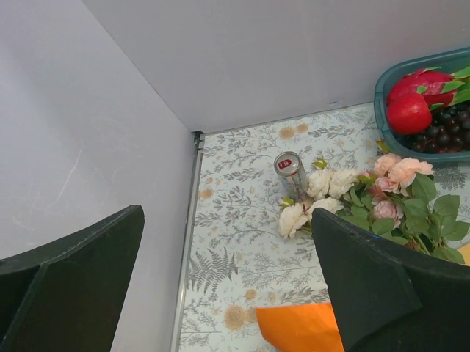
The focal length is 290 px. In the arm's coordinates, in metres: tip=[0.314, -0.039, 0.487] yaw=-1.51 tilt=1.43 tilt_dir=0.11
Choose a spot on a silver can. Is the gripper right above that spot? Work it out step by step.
Silver can: at (289, 169)
Where the gripper would land: (307, 306)
Error right in the picture ≈ 0.002 m
Error up in the picture ≈ 0.231 m
Picture right, in the arm's axes = (cos(yaw), sin(yaw)) = (cos(-1.51), sin(-1.51)) = (0.061, -0.998)
Picture up, in the arm's axes = (-sin(yaw), cos(yaw)) = (0.998, 0.061)
Move = error right × picture right + error up × picture up = 0.002 × (0.061, -0.998) + 0.231 × (0.998, 0.061) = (0.231, 0.012) m
Goal = tip + move = (0.314, -0.039) + (0.231, 0.012) = (0.545, -0.027) m
Distance to move = √(0.231² + 0.012²) = 0.231 m
Lined up (within 0.02 m)? 0.231 ≥ 0.02, so no
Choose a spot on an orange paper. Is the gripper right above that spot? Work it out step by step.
Orange paper: at (305, 328)
Where the gripper would land: (307, 306)
Error right in the picture ≈ -0.007 m
Error up in the picture ≈ -0.032 m
Picture right, in the arm's axes = (cos(yaw), sin(yaw)) = (cos(-1.51), sin(-1.51)) = (0.061, -0.998)
Picture up, in the arm's axes = (-sin(yaw), cos(yaw)) = (0.998, 0.061)
Move = error right × picture right + error up × picture up = -0.007 × (0.061, -0.998) + (-0.032) × (0.998, 0.061) = (-0.032, 0.005) m
Goal = tip + move = (0.314, -0.039) + (-0.032, 0.005) = (0.282, -0.034) m
Distance to move = √((-0.032)² + 0.005²) = 0.032 m
Lined up (within 0.02 m)? 0.032 ≥ 0.02, so no
